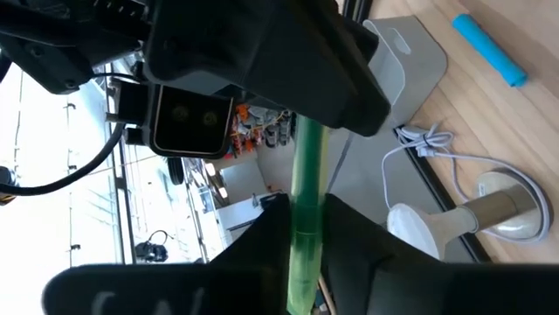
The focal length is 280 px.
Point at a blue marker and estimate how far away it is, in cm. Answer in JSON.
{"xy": [465, 24], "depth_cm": 35.7}
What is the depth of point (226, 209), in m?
4.334
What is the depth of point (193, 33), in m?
0.097
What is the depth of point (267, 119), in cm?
305.6
